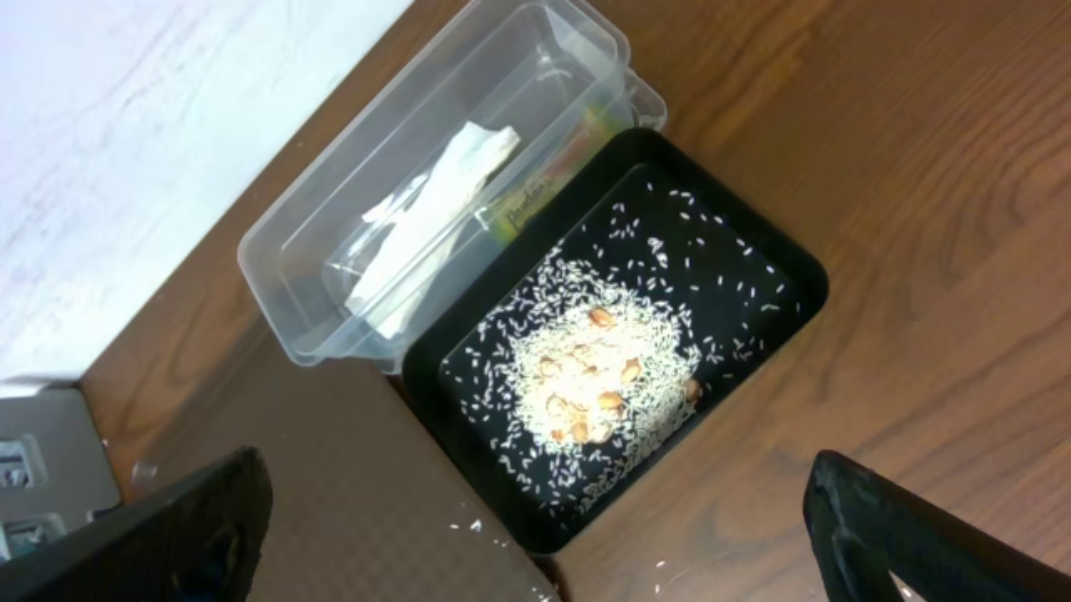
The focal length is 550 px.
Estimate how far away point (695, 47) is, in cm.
43.3
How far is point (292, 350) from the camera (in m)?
0.39
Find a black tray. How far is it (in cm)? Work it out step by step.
Position in the image: (745, 256)
Endpoints: (457, 467), (740, 201)
Apparent size = √((740 − 457)² + (467 − 201)²) = 388 px
Physical size ≈ 28.9 cm
Depth = focal length × physical size ÷ apparent size = 550 × 28.9 ÷ 388 = 41.0 cm
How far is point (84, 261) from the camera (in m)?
0.53
